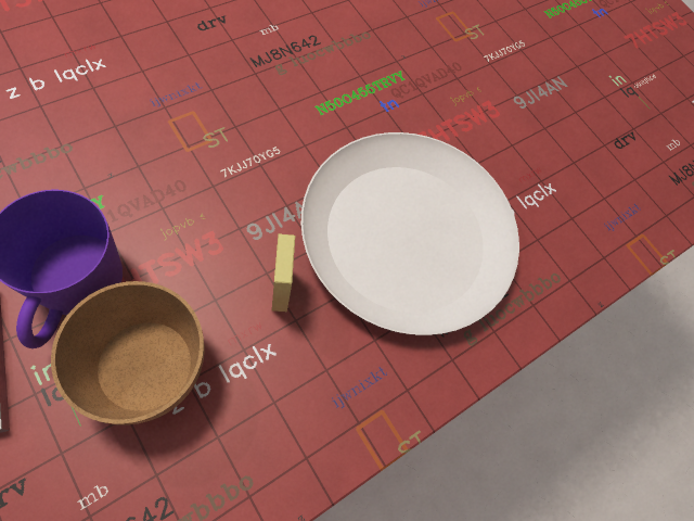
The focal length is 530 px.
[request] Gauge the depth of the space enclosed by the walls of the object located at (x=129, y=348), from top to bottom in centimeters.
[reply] 6
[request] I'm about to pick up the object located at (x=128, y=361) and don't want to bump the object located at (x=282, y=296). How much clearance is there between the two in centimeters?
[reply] 6
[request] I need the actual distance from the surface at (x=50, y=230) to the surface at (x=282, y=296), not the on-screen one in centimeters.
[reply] 21
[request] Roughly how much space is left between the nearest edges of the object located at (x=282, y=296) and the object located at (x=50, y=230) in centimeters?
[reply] 13
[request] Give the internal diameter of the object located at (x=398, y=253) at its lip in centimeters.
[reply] 22
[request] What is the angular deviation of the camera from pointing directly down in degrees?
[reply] 25
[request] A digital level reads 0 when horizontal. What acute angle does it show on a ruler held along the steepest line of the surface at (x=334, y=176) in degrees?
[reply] 38
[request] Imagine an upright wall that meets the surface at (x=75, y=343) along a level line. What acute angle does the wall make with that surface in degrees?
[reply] 10
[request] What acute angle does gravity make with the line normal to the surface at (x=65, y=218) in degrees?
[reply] 85
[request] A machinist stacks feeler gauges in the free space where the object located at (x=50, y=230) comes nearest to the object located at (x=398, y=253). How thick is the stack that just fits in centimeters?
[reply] 16
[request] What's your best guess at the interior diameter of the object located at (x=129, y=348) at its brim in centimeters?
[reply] 10
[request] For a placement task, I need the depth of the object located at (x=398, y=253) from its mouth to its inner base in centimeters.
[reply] 2
